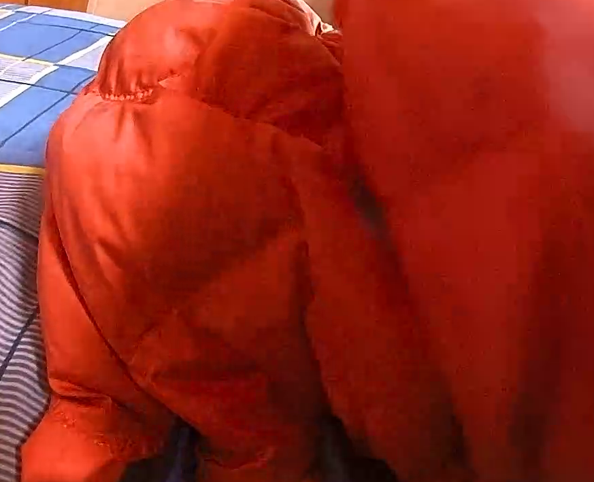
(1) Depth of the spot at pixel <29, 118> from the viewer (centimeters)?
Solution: 23.6
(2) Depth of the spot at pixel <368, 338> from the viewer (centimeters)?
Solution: 9.0
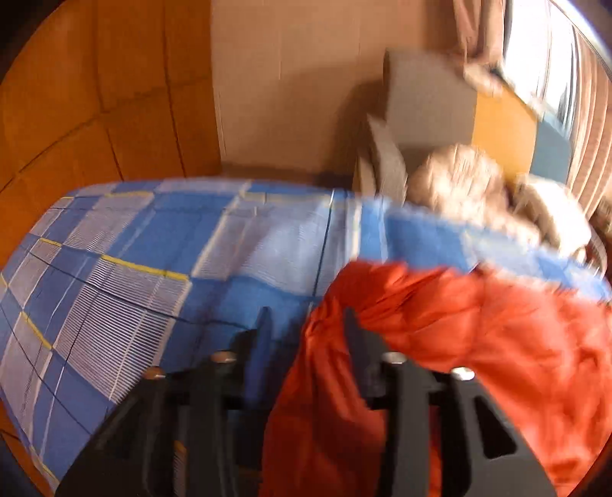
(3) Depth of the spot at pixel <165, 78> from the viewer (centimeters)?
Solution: 70.8
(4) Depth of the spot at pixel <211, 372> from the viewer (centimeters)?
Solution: 6.9
